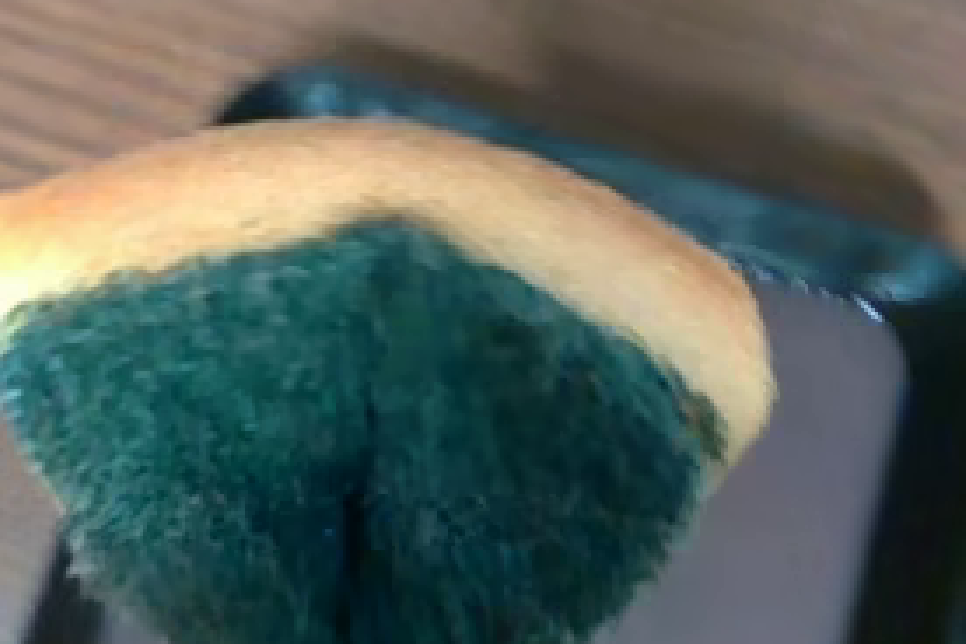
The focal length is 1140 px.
Grasp planning: width of the sponge located at column 379, row 365? [cm] Use a full sentence.
Side to side, the width of the sponge located at column 379, row 365 is about 4.4 centimeters.
